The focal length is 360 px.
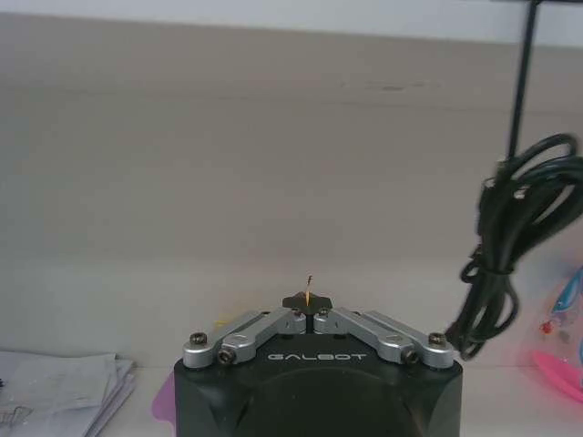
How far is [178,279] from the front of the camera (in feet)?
1.542

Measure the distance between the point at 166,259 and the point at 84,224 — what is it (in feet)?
0.364

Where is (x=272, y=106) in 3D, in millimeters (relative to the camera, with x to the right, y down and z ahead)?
(-17, -142, 435)

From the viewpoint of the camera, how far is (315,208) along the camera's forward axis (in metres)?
0.462

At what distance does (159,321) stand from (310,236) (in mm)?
233

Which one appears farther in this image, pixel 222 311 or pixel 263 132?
pixel 222 311

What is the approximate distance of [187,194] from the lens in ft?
1.474

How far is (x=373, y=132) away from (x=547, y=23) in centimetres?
26.3

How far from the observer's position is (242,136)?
0.440 m

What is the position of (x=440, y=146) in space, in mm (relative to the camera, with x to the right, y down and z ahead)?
(194, -96, 448)

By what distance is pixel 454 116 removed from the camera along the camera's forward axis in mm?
438

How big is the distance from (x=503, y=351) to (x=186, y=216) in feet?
1.574

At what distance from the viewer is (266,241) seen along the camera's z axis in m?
0.466

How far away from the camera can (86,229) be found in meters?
0.451

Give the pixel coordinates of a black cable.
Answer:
[497, 246]

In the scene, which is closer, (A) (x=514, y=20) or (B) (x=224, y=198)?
(A) (x=514, y=20)

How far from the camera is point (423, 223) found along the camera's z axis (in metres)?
0.469
